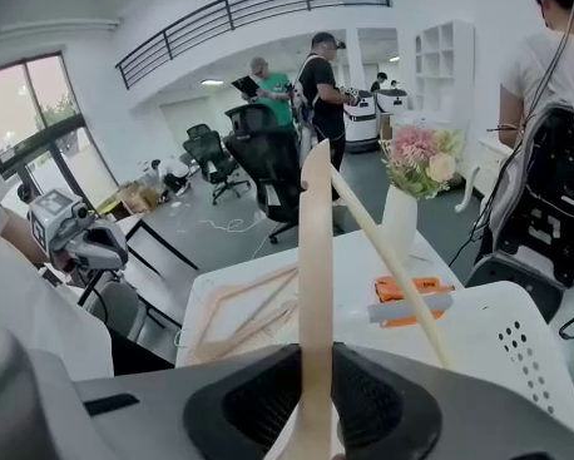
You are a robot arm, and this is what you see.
Q: Would the spot at (420, 204) be farther from the viewpoint than the spot at (458, 311)? (yes/no)
A: yes
Q: Next: depth of the spot at (360, 293) minus depth of the spot at (404, 303). Give it in cm.
A: 23.9 cm
Q: I need the actual distance from the spot at (412, 168) to the spot at (360, 293), not the on-screen one. Give it in cm.
A: 27.8 cm
Q: how far away is the spot at (377, 108) from the spot at (404, 303)
Give it in cm.
A: 375.5 cm
Q: Tell me which of the spot at (356, 130) and the spot at (412, 168) is more distant from the lens.
A: the spot at (356, 130)
Q: I'd like the distance from the camera to the spot at (377, 108). Give it in cm.
A: 281.8 cm
Q: Checking: how far is the spot at (458, 311) from the spot at (420, 204), in cm?
A: 202.2 cm
